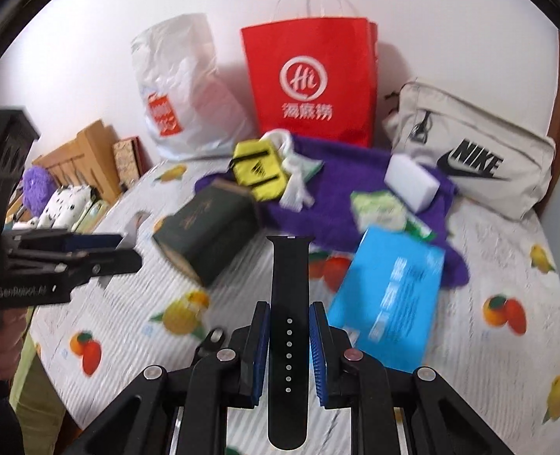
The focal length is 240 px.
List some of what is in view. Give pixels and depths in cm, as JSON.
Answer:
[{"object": "black strap", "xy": [288, 314], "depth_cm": 12.0}]

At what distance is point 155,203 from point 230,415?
387mm

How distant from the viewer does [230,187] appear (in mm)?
302

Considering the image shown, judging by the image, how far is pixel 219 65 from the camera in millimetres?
491

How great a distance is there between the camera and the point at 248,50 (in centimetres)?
35.9

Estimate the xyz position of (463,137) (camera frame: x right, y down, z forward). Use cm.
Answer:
(29.3, -15.5, 28.5)

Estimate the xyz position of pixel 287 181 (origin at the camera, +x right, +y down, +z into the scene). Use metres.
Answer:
(0.011, -0.069, 0.356)

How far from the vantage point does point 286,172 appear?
360mm

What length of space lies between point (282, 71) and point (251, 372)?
0.445 m

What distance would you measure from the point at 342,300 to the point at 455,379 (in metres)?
0.151

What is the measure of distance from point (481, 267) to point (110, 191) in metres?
1.179

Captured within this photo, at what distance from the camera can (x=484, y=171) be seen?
0.918 ft

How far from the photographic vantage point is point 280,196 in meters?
0.345

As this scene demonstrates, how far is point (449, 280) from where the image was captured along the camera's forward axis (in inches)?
8.85

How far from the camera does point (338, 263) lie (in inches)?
10.75

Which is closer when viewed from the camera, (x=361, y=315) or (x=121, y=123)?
(x=361, y=315)

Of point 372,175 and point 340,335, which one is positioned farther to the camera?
point 372,175

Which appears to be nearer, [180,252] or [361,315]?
[361,315]
